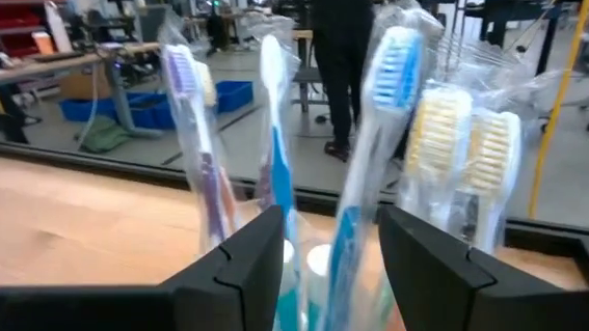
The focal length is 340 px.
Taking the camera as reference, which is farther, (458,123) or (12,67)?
(12,67)

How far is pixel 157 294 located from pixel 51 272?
1.118 ft

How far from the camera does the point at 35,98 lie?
13.716 feet

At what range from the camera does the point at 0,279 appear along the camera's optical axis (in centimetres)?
29.5

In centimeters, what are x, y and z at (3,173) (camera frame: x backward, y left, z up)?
(-48.7, 42.1, -1.2)

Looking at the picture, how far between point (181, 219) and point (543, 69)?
3.222 m

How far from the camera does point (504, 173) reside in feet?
0.377

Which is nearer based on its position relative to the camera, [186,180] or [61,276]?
[61,276]

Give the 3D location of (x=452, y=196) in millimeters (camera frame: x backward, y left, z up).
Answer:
(-120, -57, -11)

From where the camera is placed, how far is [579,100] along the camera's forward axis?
287.3 centimetres

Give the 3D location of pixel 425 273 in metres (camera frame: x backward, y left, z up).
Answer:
(-0.075, -0.029, -0.024)

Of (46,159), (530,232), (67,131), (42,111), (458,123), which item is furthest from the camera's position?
(42,111)

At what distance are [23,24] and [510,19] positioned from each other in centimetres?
486.5

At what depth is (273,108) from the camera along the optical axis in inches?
7.95

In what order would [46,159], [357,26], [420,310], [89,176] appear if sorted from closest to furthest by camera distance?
[420,310], [89,176], [46,159], [357,26]

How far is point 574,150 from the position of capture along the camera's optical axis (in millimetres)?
2318

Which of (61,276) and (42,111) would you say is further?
(42,111)

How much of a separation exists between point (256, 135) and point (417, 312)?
2.809m

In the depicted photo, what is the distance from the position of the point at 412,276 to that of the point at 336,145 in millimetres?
2376

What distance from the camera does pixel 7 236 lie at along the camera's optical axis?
350mm

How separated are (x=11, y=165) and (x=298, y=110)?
9.650 feet

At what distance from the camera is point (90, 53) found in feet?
7.984

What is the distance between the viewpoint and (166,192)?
0.408 metres
